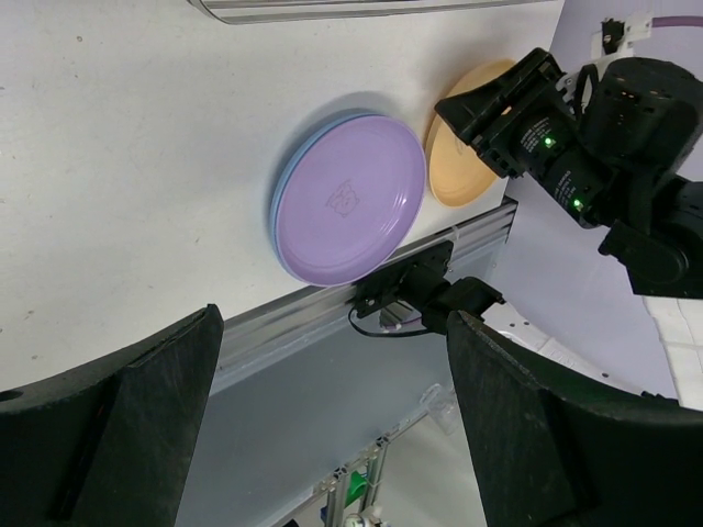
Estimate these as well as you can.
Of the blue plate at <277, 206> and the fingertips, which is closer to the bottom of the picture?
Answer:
The fingertips are closer to the bottom edge than the blue plate at <277, 206>.
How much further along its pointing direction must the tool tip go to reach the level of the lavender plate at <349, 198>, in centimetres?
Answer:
29.0 centimetres in the pointing direction.
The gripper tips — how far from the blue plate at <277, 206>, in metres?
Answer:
0.279 metres in a straight line.
